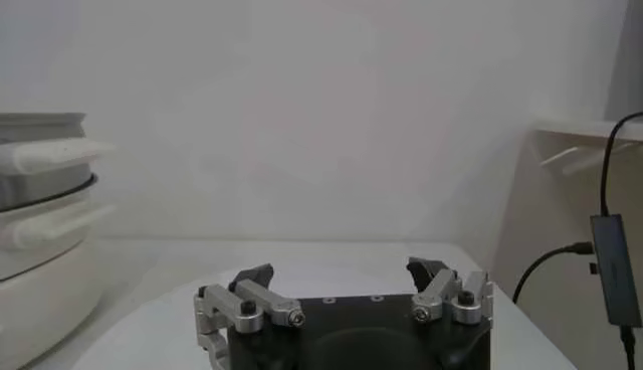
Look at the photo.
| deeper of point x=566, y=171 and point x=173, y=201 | Point x=173, y=201. |
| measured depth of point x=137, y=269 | 49 centimetres. |
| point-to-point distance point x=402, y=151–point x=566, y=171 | 25 centimetres. |
